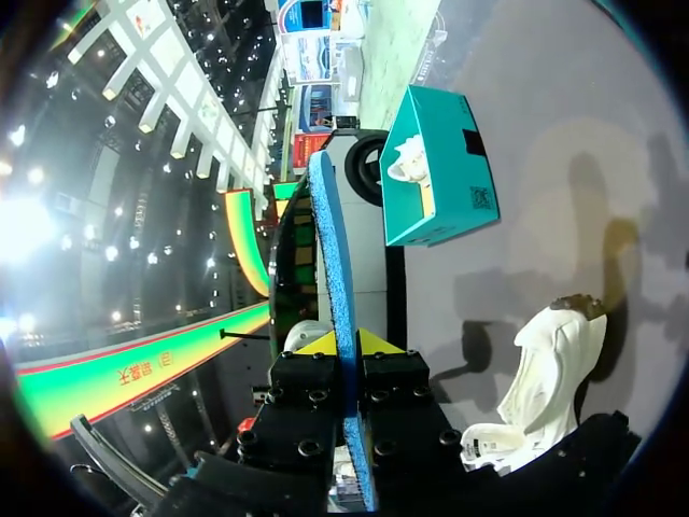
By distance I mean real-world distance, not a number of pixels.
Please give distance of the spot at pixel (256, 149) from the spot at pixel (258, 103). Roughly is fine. 180 cm
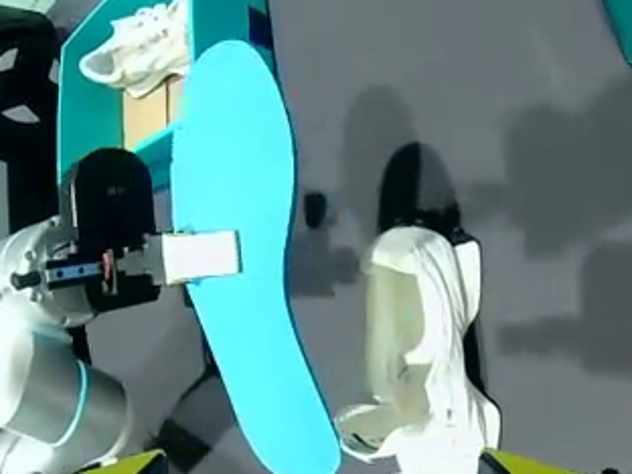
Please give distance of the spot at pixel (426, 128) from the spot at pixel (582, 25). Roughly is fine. 20 cm
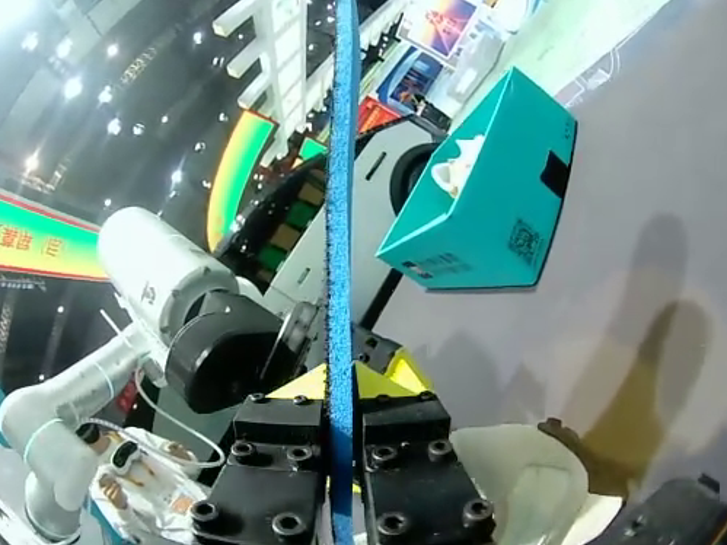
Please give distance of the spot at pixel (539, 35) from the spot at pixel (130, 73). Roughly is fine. 690 cm
